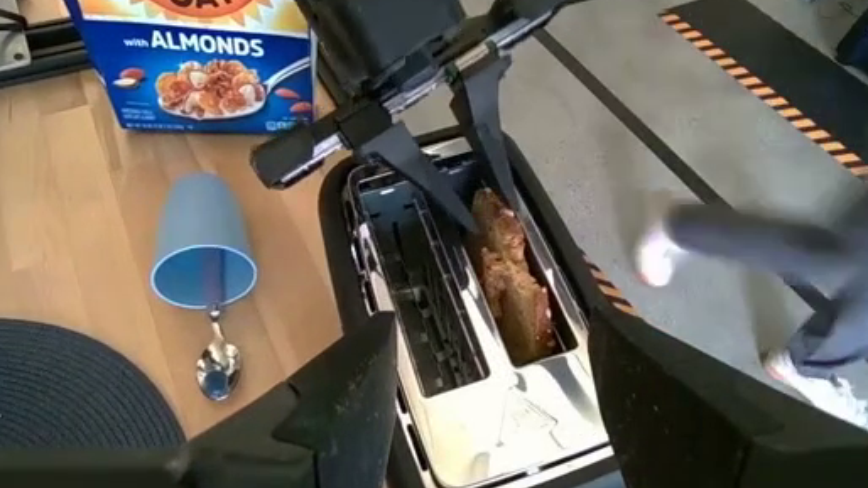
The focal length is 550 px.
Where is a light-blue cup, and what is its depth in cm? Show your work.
Location: (205, 267)
Edge pixels: (203, 174), (203, 308)
Span in pixels = 308 - 174 = 134 px
True span: about 11.4 cm
Depth = focal length * true span / span in pixels = 550 * 11.4 / 134 = 46.8 cm
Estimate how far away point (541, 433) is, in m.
0.248
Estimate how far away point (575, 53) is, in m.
2.046
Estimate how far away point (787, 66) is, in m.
2.104
